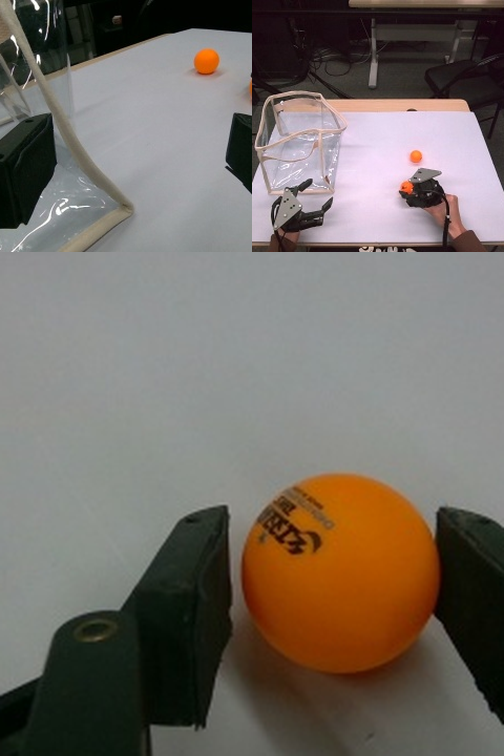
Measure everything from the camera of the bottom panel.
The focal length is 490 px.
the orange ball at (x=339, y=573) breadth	3.2cm.
